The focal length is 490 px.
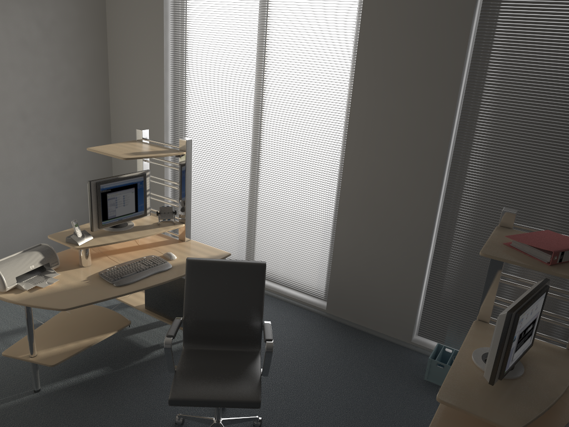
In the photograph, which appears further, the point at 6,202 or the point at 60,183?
the point at 60,183

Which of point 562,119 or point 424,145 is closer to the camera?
point 562,119

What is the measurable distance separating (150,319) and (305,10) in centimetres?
286

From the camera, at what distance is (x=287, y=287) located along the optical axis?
15.8ft

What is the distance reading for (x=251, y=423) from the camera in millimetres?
3167

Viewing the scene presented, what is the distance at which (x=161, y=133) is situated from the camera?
5.02 metres

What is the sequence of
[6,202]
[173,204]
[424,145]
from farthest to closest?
[6,202] > [173,204] > [424,145]

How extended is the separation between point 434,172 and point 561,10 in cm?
128

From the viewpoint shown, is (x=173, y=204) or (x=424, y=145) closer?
(x=424, y=145)

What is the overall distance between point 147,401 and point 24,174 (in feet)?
8.68

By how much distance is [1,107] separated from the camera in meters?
4.34

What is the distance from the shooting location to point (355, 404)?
341cm

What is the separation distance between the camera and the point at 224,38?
4404mm

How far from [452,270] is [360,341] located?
3.17 ft

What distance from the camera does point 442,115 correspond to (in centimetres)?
352

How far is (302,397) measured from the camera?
11.3 feet

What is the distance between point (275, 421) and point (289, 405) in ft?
0.60

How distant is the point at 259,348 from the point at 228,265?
0.57m

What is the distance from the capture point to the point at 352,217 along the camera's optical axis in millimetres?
4106

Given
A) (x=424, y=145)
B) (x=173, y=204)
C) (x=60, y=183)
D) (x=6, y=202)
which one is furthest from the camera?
(x=60, y=183)

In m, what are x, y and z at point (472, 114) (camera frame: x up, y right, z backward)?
(0.70, 1.33, -3.48)

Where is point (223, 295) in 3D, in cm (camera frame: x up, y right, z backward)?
(-49, -37, -298)

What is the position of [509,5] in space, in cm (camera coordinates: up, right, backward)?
(135, 146, -320)
